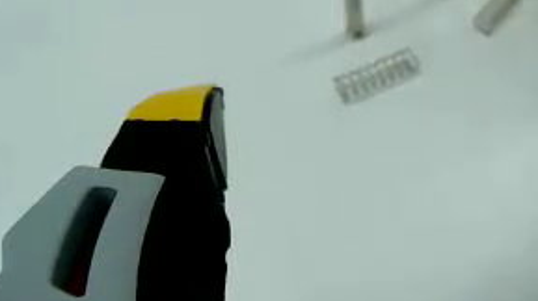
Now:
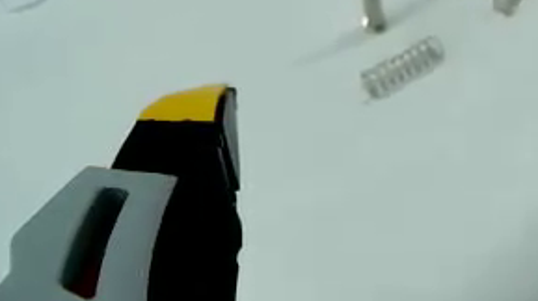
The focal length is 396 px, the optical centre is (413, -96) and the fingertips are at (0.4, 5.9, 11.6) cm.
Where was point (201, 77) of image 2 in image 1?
[186, 73]
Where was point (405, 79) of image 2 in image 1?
[377, 88]
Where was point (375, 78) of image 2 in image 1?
[347, 84]
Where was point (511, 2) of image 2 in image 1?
[491, 22]
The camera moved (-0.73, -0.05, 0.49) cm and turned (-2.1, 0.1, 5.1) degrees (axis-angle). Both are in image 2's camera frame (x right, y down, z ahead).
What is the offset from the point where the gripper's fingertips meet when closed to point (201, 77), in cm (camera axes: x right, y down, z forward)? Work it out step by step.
Same point in image 1: (186, 73)
Lens distortion: too large to triangulate
Estimated depth ≈ 21.8 cm
Right of the camera ≈ -14.1 cm
Down from the camera ≈ 11.5 cm
From the fingertips = (right, down, depth) - fingertips = (-14.1, 11.5, 21.8) - (0.4, 5.9, 11.6) = (-14.5, 5.6, 10.2) cm
Would closing now pinch that exact spot? no
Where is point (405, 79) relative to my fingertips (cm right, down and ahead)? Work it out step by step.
Same point in image 1: (377, 88)
Lens distortion: significant, but it mostly cancels in the depth
Without the rotation = (377, 88) rotated by (2.1, -0.1, -5.1) degrees = (392, 73)
Parallax in x = 392 - 405 = -13 px
Pixels from centre = 392 - 413 = -21 px
Depth = (focal length * move right - pixels from centre * move ahead) / parallax = (396 * (-0.73) - (-21) * 0.49) / (-13) = (-289.08 - (-10.29)) / (-13) = -278.79 / (-13) = 21.4 cm
Right of the camera ≈ -0.5 cm
Down from the camera ≈ 10.3 cm
From the fingertips = (right, down, depth) - fingertips = (-0.5, 10.3, 21.4) - (0.4, 5.9, 11.6) = (-0.9, 4.4, 9.8) cm
Would closing now pinch that exact spot? no
